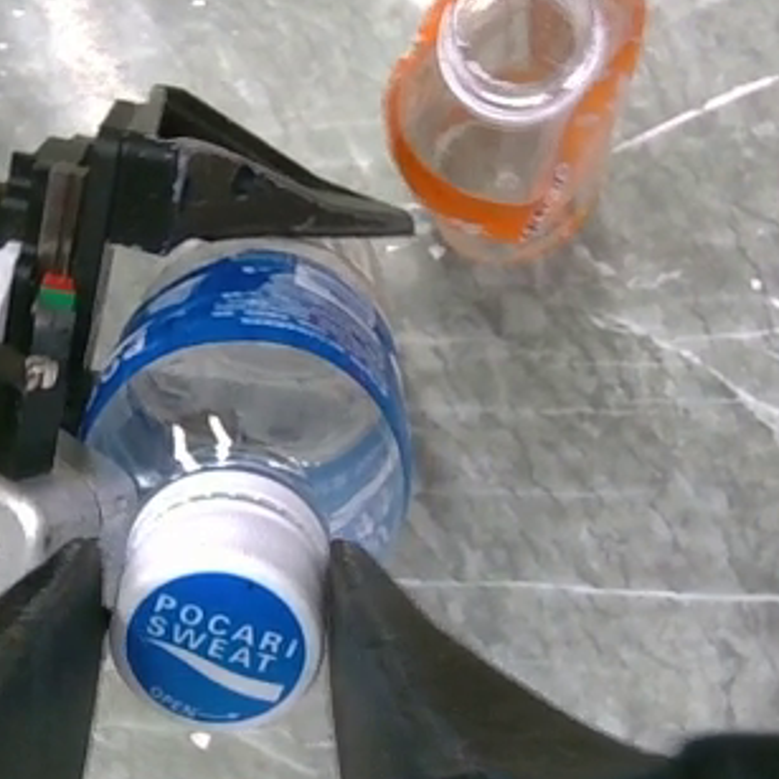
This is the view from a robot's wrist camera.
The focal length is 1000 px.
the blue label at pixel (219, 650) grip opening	2.4 centimeters
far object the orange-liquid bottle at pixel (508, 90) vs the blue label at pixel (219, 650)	The orange-liquid bottle
